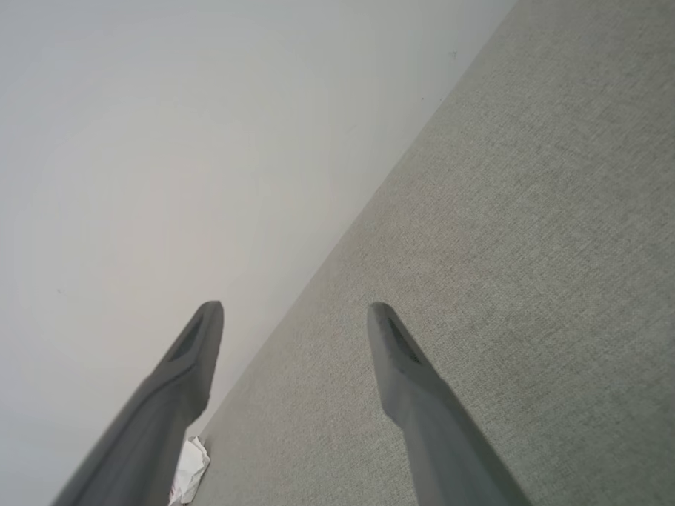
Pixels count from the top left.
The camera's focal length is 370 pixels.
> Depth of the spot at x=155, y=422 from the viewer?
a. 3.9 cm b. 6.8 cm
b
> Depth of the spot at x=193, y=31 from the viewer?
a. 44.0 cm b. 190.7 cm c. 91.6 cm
a
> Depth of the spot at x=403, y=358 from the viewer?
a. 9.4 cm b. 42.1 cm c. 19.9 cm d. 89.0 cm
a
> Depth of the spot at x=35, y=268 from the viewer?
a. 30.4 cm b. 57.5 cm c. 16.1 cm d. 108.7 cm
b
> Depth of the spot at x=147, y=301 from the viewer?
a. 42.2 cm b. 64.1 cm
b
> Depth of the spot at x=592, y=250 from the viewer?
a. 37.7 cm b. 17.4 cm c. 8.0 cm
b
